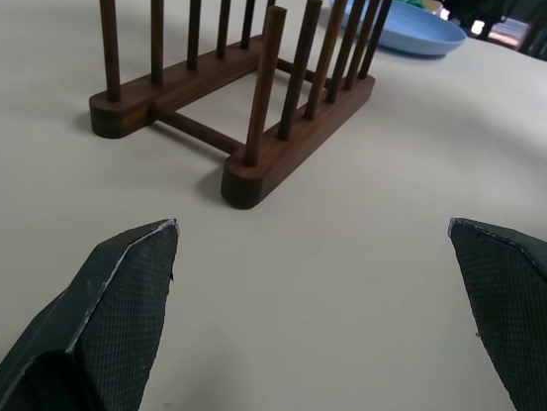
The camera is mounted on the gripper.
[request] how far apart the spot at [514, 280] and the spot at [102, 154]
1) 21.2 cm
2) 10.2 cm
[reply] 1
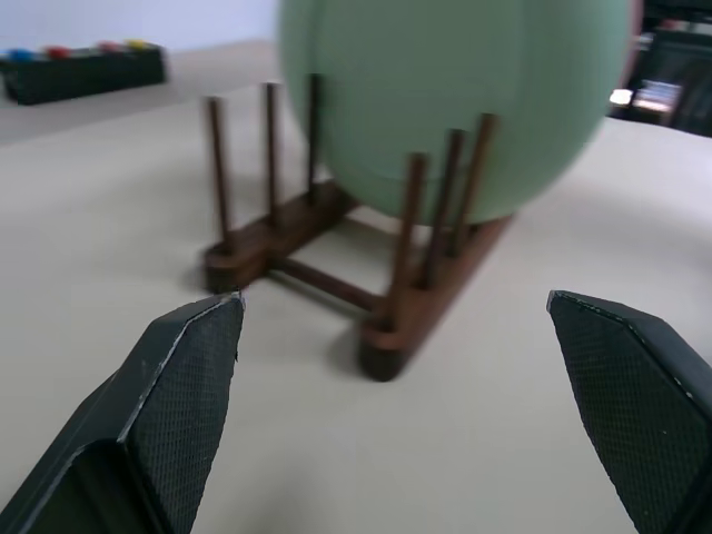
[request] how far apart the spot at [319, 348] and the rack near [384, 323]
1) 2.3 cm
2) 3.7 cm
[reply] 2
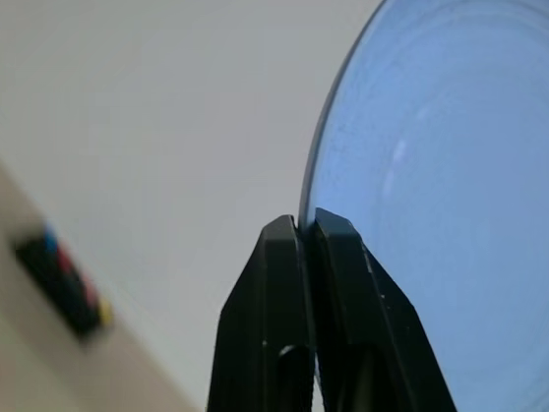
[request] how far apart the spot at [361, 140] and the blue plate near [464, 213]
1) 4.9 cm
2) 9.7 cm
[reply] 1
